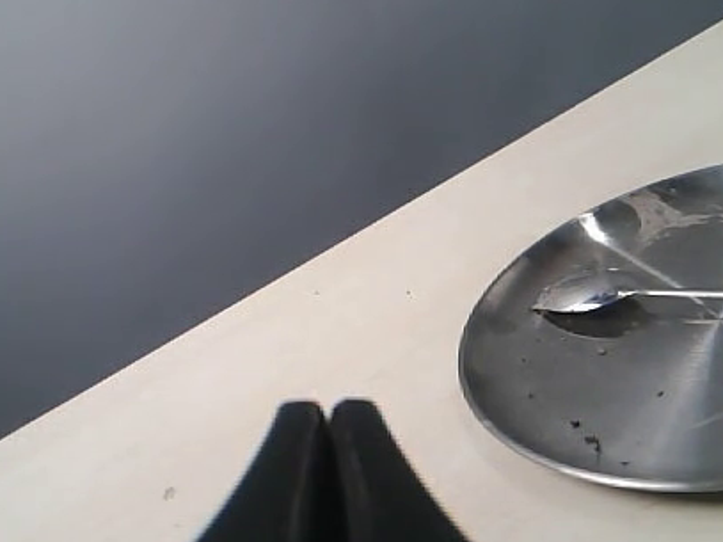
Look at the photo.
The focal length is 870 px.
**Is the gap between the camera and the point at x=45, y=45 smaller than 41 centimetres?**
no

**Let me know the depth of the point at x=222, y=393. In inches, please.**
Estimated at 23.7 inches.

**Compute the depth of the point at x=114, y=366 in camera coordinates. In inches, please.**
41.7 inches.

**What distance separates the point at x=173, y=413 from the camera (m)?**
Approximately 0.610 metres.

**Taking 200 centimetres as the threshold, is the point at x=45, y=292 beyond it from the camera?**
no

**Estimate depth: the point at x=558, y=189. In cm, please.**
Looks like 65.9 centimetres.

